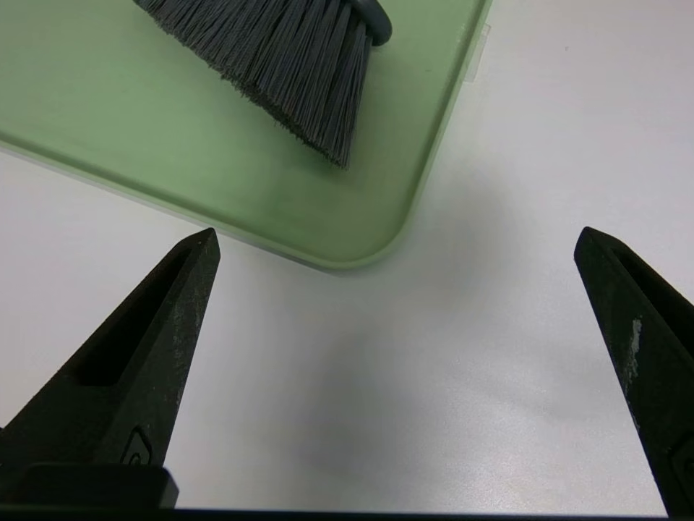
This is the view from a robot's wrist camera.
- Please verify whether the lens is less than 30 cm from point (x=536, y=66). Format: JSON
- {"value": true}
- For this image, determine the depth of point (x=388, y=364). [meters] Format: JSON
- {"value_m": 0.226}
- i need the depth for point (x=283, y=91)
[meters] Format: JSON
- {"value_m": 0.185}
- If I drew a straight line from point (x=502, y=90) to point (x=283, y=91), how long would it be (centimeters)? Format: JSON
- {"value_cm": 11.1}
